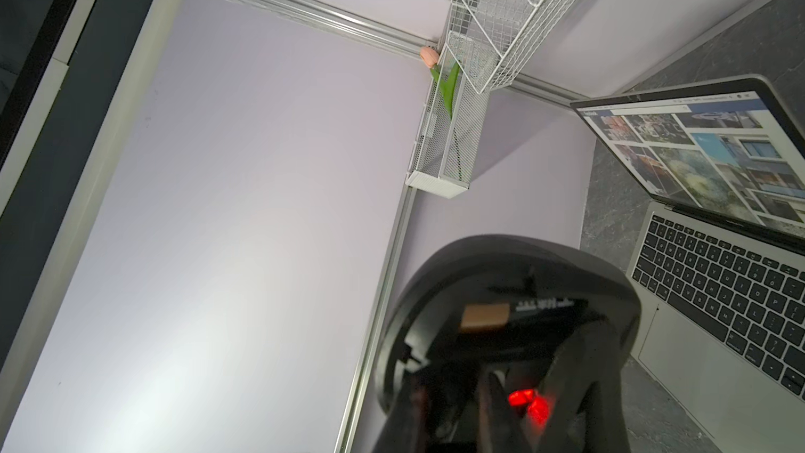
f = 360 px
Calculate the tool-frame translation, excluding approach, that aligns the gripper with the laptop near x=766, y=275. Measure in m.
right by 0.335, down by 0.155
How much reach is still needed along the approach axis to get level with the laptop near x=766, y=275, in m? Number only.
0.243
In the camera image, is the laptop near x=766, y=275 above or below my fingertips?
above
